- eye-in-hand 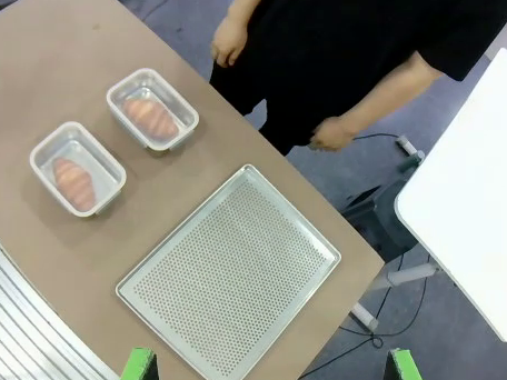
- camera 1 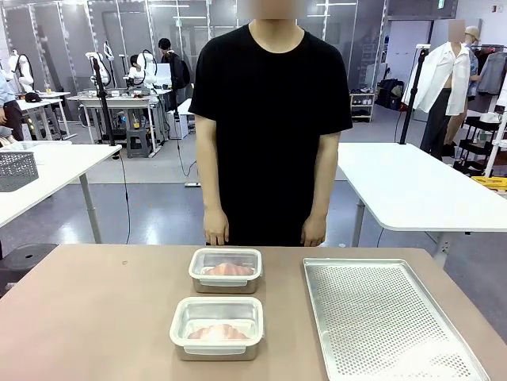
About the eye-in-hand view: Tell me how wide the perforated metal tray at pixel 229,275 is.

405mm

